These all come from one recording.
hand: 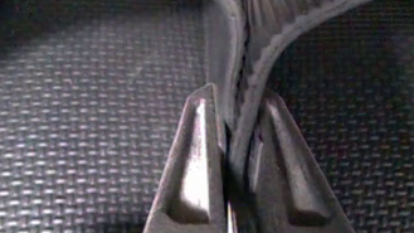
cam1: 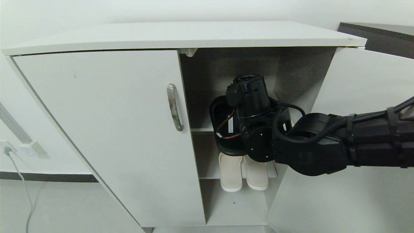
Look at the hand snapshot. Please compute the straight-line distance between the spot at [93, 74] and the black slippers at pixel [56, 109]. Around 28mm.
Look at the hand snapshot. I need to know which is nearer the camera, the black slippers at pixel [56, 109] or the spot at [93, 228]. The spot at [93, 228].
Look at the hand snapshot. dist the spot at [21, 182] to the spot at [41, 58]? Around 60mm.
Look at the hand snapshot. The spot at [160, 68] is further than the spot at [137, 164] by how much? Around 38mm.
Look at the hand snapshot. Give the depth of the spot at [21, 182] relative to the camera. Around 168mm.
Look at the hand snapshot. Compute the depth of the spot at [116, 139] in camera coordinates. Around 170mm.
